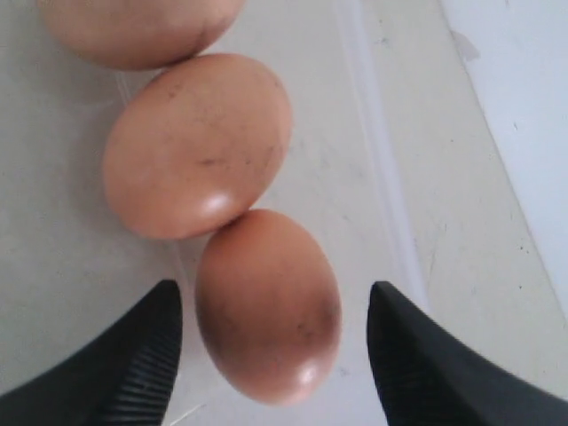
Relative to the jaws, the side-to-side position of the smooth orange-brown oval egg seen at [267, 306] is 0.3 centimetres left.
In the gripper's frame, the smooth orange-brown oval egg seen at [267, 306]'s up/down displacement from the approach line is 0.9 centimetres up.
